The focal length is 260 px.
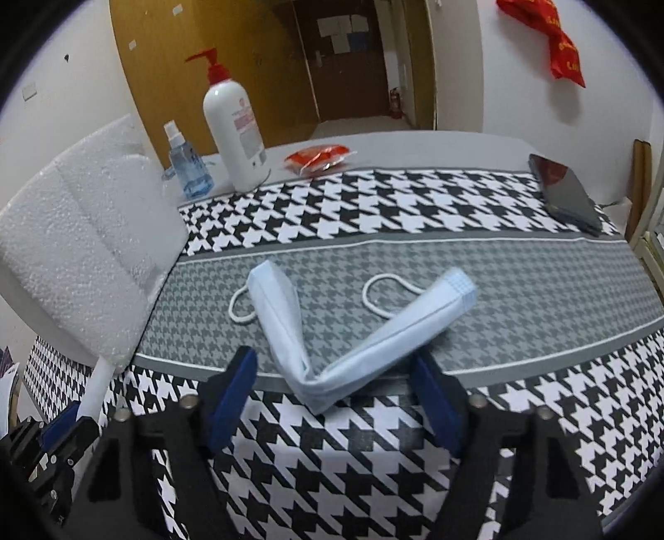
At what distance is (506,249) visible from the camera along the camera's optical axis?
16.5 cm

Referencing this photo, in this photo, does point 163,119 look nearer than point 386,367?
No

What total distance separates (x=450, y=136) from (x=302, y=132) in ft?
8.340

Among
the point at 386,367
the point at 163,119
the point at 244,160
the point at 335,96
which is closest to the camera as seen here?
the point at 386,367

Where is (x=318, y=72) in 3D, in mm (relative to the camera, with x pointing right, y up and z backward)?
(-200, 2892, -2605)

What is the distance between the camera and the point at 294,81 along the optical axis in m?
2.120

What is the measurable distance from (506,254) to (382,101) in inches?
148.18

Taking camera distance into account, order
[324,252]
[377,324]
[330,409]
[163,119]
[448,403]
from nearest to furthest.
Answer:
[448,403], [330,409], [377,324], [324,252], [163,119]

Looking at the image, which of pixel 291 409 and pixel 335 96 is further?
pixel 335 96

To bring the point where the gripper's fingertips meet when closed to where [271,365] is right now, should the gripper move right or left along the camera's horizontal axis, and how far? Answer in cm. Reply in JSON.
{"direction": "left", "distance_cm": 3.7}

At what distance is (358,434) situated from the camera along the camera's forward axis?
0.354 ft

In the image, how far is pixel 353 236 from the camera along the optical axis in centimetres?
20.1

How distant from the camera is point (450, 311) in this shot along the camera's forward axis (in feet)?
0.327

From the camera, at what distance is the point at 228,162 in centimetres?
26.5

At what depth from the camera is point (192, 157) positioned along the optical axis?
11.76 inches

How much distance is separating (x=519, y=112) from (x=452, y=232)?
123.8 centimetres

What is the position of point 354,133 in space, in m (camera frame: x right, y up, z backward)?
(0.257, 1.746, -2.602)

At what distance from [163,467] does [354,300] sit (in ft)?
0.558

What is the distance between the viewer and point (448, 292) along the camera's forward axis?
0.103m

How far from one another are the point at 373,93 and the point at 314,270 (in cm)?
376.1

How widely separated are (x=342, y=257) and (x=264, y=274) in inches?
2.74

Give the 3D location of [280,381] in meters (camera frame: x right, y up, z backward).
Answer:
(-0.029, -0.056, -0.134)

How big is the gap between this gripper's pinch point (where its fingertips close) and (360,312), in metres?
0.035

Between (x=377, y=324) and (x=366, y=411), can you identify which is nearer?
(x=366, y=411)

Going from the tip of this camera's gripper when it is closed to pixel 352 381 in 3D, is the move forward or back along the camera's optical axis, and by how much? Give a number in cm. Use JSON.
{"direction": "back", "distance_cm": 4.3}

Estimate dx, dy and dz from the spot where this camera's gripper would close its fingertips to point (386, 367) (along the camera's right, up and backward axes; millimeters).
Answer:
(20, 3, 34)

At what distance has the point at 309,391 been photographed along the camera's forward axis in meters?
0.084
